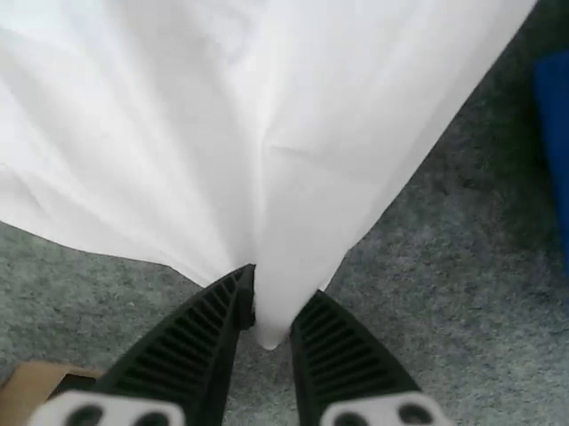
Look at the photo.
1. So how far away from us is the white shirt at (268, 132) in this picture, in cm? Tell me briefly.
Looking through the camera, the white shirt at (268, 132) is about 13.2 centimeters away.
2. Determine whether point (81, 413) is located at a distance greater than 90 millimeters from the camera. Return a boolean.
False
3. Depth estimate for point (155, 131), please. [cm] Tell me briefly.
In this image, the depth of point (155, 131) is roughly 12.9 centimeters.
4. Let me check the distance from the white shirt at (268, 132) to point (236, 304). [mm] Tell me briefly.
The segment joining the white shirt at (268, 132) and point (236, 304) has a length of 57 millimeters.
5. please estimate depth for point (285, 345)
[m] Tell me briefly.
Along the camera's viewing axis, point (285, 345) is 0.170 meters out.
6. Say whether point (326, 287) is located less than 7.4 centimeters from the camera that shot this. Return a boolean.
False
